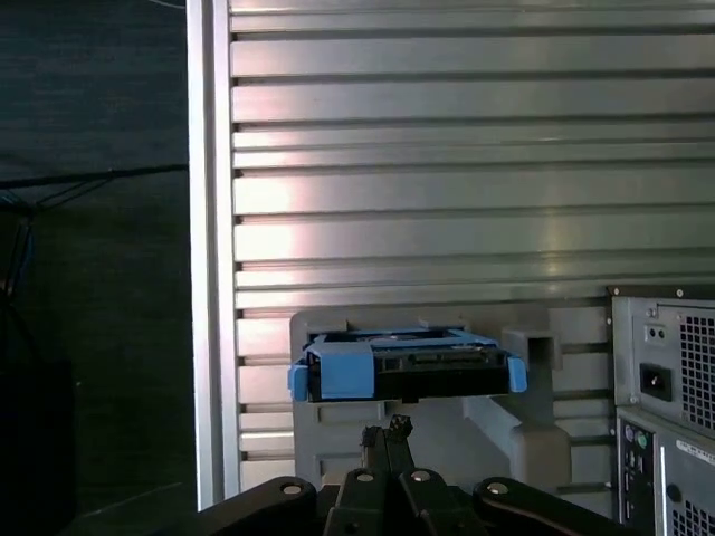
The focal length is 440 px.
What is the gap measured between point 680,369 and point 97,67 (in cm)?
145.5

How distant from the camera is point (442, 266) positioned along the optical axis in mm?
377

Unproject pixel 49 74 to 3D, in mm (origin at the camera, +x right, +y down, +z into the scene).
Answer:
(-851, -549, 1206)

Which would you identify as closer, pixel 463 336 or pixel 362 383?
pixel 362 383

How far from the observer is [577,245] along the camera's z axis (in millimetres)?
380

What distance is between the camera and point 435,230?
378 millimetres

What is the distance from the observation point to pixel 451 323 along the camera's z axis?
35.4cm

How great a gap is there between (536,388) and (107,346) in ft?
3.760

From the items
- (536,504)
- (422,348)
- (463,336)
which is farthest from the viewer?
(463,336)

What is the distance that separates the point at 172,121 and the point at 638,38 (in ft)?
3.714

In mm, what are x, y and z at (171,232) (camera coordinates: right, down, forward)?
(-499, -108, 1180)

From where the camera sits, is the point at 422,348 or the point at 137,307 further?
the point at 137,307

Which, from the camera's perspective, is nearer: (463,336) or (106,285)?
(463,336)

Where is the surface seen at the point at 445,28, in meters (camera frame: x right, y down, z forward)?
(0.076, -0.213, 0.381)

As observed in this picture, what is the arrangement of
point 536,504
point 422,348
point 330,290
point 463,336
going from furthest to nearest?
point 330,290 > point 463,336 > point 422,348 > point 536,504

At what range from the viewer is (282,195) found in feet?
1.234

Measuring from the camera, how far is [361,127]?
37.9 centimetres

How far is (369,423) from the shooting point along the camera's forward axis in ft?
1.173

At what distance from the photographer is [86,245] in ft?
3.874

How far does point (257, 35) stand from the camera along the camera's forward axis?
38.1 centimetres

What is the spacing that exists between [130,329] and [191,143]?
3.143ft

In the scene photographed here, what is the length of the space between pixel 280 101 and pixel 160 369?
995mm

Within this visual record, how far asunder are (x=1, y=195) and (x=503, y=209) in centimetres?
125.7
